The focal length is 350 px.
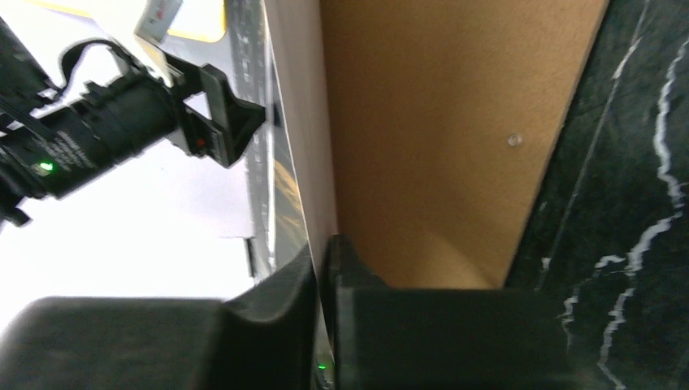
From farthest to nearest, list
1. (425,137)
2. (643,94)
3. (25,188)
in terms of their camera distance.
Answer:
(25,188), (425,137), (643,94)

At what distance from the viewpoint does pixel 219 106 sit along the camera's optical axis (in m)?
0.289

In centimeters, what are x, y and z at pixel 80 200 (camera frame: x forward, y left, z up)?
(54.5, 41.5, -0.3)

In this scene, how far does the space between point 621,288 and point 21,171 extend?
333 mm

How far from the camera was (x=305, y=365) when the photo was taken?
7.4cm

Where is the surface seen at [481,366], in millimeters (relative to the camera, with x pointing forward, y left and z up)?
(30, -12, -14)

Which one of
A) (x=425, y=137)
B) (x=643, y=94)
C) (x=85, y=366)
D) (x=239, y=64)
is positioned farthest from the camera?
(x=239, y=64)

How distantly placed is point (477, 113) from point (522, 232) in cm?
4.6

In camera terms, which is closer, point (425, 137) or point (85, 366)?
point (85, 366)

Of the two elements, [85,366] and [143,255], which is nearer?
[85,366]

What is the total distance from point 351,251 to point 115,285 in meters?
0.673

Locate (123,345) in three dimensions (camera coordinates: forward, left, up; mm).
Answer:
(30, 19, -13)

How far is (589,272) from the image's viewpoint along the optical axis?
10.6 cm

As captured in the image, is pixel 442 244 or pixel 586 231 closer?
pixel 586 231

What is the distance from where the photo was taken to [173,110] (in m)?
0.292

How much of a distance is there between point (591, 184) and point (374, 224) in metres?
0.116

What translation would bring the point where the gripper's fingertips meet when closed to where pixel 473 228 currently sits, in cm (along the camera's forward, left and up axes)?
(-0.7, -6.0, 0.5)

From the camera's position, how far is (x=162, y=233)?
2.056 ft

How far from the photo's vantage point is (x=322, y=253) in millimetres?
120

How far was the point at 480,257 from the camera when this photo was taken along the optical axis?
0.468 feet

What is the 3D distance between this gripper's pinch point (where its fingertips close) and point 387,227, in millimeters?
53

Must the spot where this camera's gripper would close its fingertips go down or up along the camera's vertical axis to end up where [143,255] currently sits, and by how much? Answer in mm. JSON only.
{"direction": "down", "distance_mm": 85}

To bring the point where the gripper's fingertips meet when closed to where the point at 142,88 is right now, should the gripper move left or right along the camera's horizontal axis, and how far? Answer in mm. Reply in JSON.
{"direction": "left", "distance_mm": 155}

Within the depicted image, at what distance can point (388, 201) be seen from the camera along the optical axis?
0.186 m

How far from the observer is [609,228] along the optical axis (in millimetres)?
98

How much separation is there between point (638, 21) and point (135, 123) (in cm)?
30.7

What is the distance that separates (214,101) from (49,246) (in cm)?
47.7
